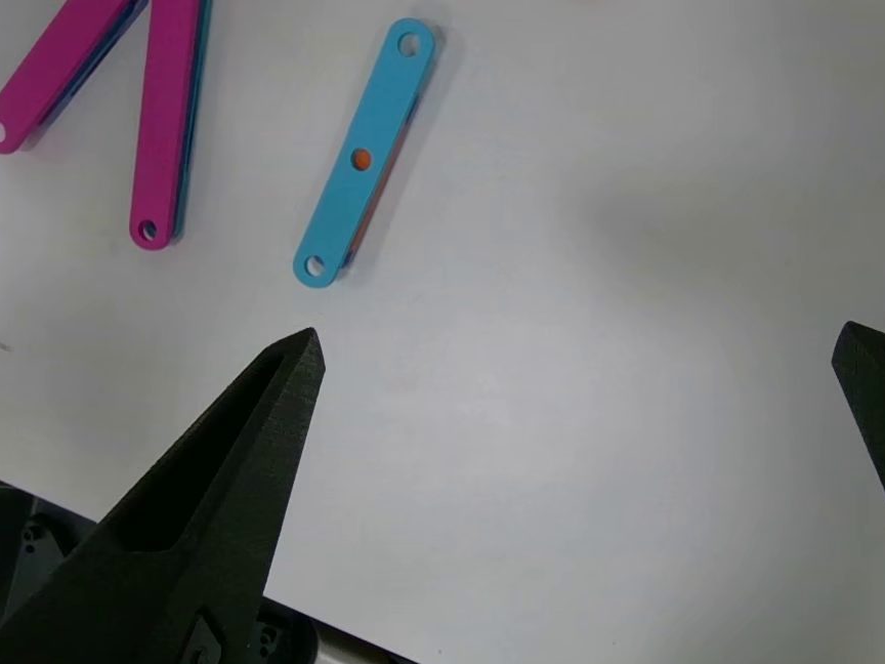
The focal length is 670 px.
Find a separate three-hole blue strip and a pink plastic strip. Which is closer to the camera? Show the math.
Separate three-hole blue strip: at (396, 80), depth ≈ 27.5 cm
Pink plastic strip: at (14, 124), depth ≈ 30.6 cm
Compare the depths: 27.5 < 30.6
Closer: separate three-hole blue strip
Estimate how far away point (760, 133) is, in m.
0.27
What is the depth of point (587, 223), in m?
0.28
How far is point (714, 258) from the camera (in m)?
0.28
